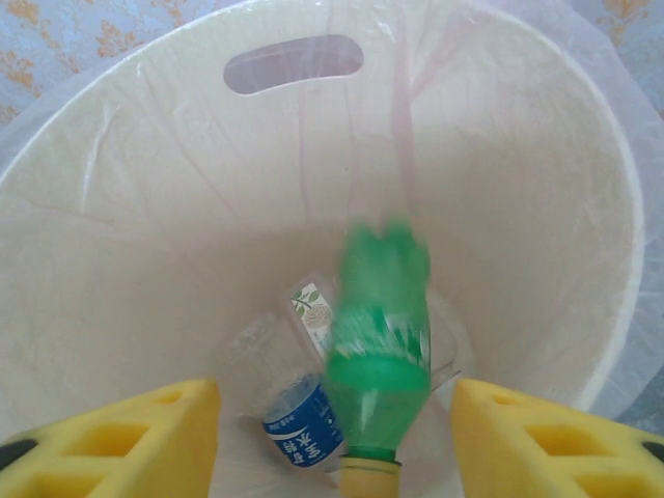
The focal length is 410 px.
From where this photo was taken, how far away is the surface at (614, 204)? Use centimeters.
12.4 cm.

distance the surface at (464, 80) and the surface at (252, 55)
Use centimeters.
12.7 cm.

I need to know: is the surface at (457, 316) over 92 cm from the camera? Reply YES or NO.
NO.

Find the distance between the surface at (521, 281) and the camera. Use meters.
0.235 m.

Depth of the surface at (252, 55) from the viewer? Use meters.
0.248 m.

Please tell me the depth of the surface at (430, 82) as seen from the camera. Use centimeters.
23.2 cm.

